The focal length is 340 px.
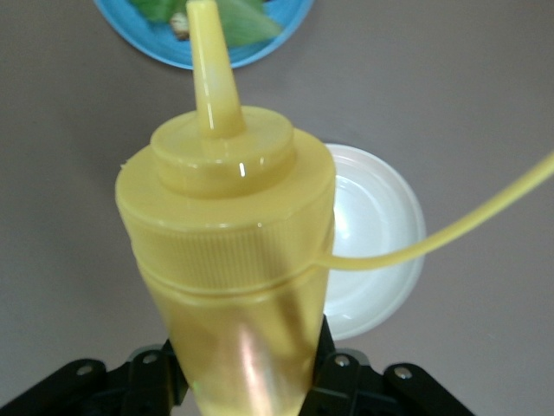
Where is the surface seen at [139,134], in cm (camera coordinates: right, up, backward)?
(-13.5, 7.2, -32.3)

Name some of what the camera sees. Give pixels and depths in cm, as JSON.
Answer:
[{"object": "cream-white plate", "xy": [381, 252], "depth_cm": 35.3}, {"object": "thin yellow cap tether", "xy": [484, 217], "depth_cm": 36.3}, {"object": "bottle", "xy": [233, 252], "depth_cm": 7.2}]

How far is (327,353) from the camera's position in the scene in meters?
0.12

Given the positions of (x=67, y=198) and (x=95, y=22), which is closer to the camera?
(x=95, y=22)

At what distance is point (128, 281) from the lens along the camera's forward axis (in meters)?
0.35

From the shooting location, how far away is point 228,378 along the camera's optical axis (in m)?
0.10

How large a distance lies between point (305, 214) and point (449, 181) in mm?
328

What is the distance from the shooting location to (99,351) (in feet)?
1.18

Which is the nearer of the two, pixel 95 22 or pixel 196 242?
pixel 196 242

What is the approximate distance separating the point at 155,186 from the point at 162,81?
27.5 cm

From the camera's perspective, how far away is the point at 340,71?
12.80 inches

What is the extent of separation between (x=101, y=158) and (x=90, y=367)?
0.26 meters

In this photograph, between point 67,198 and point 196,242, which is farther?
point 67,198

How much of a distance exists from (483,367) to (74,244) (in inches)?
18.92

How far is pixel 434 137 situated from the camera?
0.34m

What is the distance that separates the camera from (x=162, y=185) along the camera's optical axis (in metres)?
0.08

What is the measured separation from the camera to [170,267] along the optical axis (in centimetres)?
7.6

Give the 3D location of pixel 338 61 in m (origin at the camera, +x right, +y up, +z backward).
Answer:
(0.057, 0.143, -0.323)
